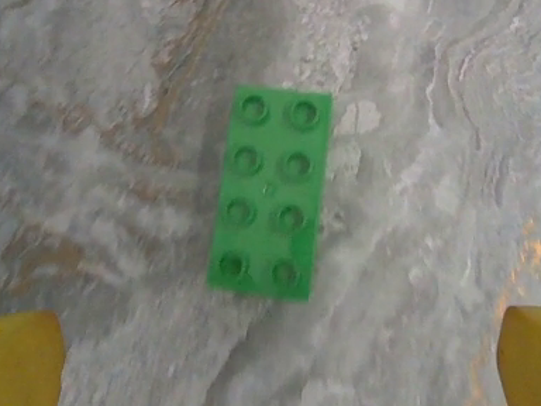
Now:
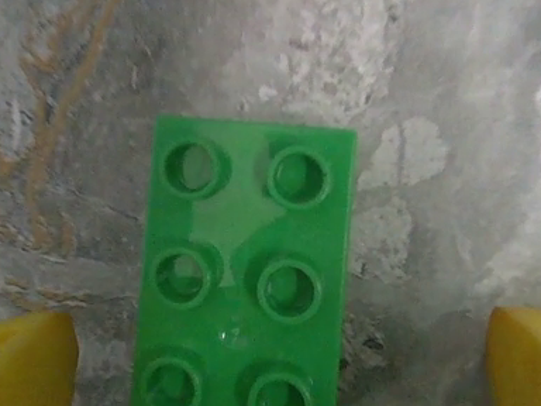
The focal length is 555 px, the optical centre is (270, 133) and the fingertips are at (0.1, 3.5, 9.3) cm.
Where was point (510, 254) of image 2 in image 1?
[411, 170]
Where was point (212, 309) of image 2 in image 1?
[259, 177]
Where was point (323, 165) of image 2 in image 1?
[316, 107]
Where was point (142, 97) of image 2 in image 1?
[219, 85]
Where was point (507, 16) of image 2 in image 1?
[413, 50]
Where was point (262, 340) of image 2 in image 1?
[282, 193]
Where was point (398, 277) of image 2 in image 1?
[352, 182]
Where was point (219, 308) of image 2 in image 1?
[263, 177]
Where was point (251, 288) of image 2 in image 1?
[279, 168]
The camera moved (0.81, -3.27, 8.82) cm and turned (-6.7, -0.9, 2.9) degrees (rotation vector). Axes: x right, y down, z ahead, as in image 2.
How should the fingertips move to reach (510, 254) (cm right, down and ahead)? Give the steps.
In image 1: (411, 170)
Lens distortion: small
With the camera's turn undone = (411, 170) rotated by (6.7, 0.9, -2.9) degrees = (420, 98)
Parallax in y = 98 - 254 = -156 px
Pixels from centre = 98 - 133 = -35 px
Depth = (focal length × move down - pixels from centre × move ahead) / parallax = (555 × (-3.27) - (-35) × 8.82) / (-156) = (-1814.85 - (-308.7)) / (-156) = -1506.15 / (-156) = 9.7 cm
Right of the camera = (x - centre x) × depth / focal length = (510 - 270) × 9.7 / 555 = 4.2 cm
Down from the camera = (y - centre y) × depth / focal length = (254 - 133) × 9.7 / 555 = 2.1 cm
Offset = (right, down, depth) - fingertips = (4.2, 2.1, 9.7) - (0.1, 3.5, 9.3) = (4.1, -1.4, 0.4) cm
Between the fingers? maybe
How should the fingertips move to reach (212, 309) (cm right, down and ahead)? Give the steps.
In image 1: (259, 177)
Lens distortion: small
With the camera's turn undone = (259, 177) rotated by (6.7, 0.9, -2.9) degrees = (268, 112)
Parallax in y = 112 - 309 = -197 px
Pixels from centre = 112 - 133 = -21 px
Depth = (focal length × move down - pixels from centre × move ahead) / parallax = (555 × (-3.27) - (-21) × 8.82) / (-197) = (-1814.85 - (-185.22)) / (-197) = -1629.63 / (-197) = 8.3 cm
Right of the camera = (x - centre x) × depth / focal length = (212 - 270) × 8.3 / 555 = -0.9 cm
Down from the camera = (y - centre y) × depth / focal length = (309 - 133) × 8.3 / 555 = 2.6 cm
Offset = (right, down, depth) - fingertips = (-0.9, 2.6, 8.3) - (0.1, 3.5, 9.3) = (-1.0, -0.9, -1.0) cm
Between the fingers? maybe
